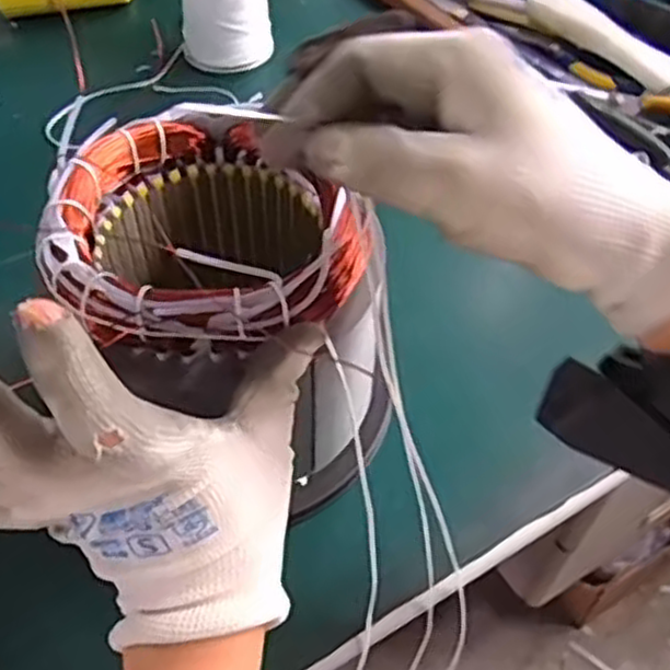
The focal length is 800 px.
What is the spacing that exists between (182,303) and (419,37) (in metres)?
0.133

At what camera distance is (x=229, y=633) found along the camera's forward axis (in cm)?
28.7

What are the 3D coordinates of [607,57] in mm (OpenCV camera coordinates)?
(246, -250, 706)

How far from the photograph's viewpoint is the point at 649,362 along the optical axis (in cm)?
29.7

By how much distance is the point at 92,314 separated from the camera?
0.321 m

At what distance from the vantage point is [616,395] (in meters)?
0.291

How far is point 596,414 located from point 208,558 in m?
0.149

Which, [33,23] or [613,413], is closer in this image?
[613,413]

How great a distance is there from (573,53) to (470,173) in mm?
545

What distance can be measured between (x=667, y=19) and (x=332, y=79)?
60.0 centimetres

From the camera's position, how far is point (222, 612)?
28.3 centimetres

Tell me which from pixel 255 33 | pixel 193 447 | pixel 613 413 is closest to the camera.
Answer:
pixel 193 447

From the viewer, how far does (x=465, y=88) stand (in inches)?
9.76

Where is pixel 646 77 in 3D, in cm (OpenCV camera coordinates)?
(27.3, -22.6, 68.5)

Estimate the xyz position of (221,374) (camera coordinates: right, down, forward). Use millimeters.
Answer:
(-46, 16, 334)

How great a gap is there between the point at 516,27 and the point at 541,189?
57.8cm

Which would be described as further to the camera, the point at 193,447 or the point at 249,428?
the point at 249,428

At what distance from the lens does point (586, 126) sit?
0.256 metres

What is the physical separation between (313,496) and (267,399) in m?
0.141

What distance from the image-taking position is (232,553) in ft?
0.922

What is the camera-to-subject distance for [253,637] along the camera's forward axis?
300mm

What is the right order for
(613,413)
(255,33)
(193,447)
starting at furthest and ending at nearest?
(255,33) > (613,413) > (193,447)
